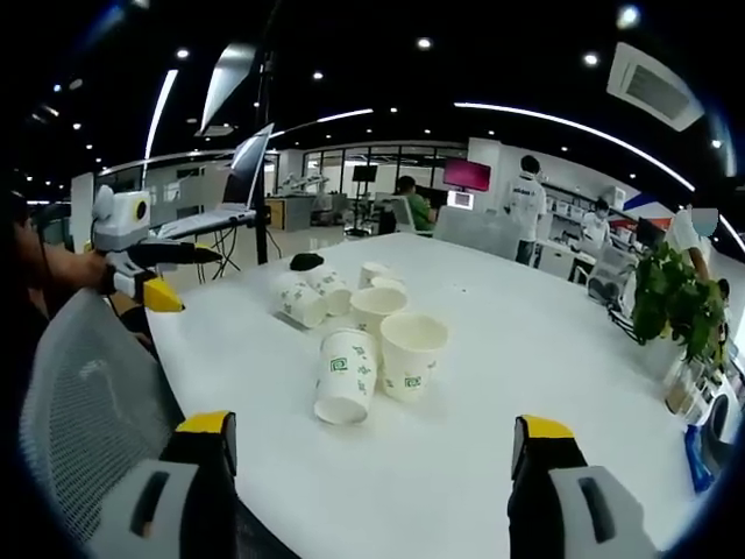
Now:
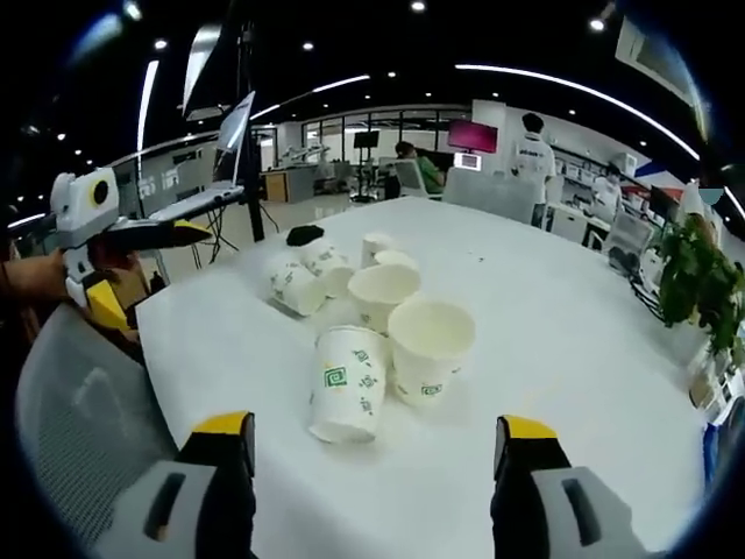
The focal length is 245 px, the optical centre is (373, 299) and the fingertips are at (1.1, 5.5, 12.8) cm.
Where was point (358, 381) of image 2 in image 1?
[356, 368]
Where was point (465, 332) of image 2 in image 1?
[440, 335]
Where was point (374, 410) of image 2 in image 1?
[367, 392]
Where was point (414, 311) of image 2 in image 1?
[402, 319]
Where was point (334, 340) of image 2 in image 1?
[337, 339]
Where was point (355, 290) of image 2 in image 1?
[355, 303]
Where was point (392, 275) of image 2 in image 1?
[385, 295]
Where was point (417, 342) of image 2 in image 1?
[403, 340]
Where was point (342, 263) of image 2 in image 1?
[343, 286]
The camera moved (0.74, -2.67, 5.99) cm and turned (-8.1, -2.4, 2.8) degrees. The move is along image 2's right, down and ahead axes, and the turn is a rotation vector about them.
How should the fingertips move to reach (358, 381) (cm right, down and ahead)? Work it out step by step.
Same point in image 1: (356, 368)
Lens distortion: small
With the camera's turn undone = (356, 368) rotated by (8.1, 2.4, -2.8) degrees = (369, 332)
Disparity in y = 332 - 381 = -49 px
Pixels from centre = 332 - 299 = 33 px
Depth = (focal length · move down - pixels from centre · move ahead) / disparity = (245 · (-2.67) - 33 · 5.99) / (-49) = (-654.15 - 197.67) / (-49) = -851.82 / (-49) = 17.4 cm
Right of the camera ≈ -1.2 cm
Down from the camera ≈ 6.1 cm
From the fingertips = (right, down, depth) - fingertips = (-1.2, 6.1, 17.4) - (1.1, 5.5, 12.8) = (-2.3, 0.6, 4.6) cm
Between the fingers? no
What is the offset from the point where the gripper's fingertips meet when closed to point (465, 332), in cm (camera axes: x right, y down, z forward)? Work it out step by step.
Same point in image 1: (440, 335)
Lens distortion: small
With the camera's turn undone = (440, 335) rotated by (8.1, 2.4, -2.8) degrees = (451, 297)
Disparity in y = 297 - 332 = -35 px
Pixels from centre = 297 - 299 = -2 px
Depth = (focal length · move down - pixels from centre · move ahead) / disparity = (245 · (-2.67) - (-2) · 5.99) / (-35) = (-654.15 - (-11.98)) / (-35) = -642.17 / (-35) = 18.3 cm
Right of the camera ≈ 7.2 cm
Down from the camera ≈ 2.6 cm
From the fingertips = (right, down, depth) - fingertips = (7.2, 2.6, 18.3) - (1.1, 5.5, 12.8) = (6.1, -2.9, 5.5) cm
Between the fingers? no
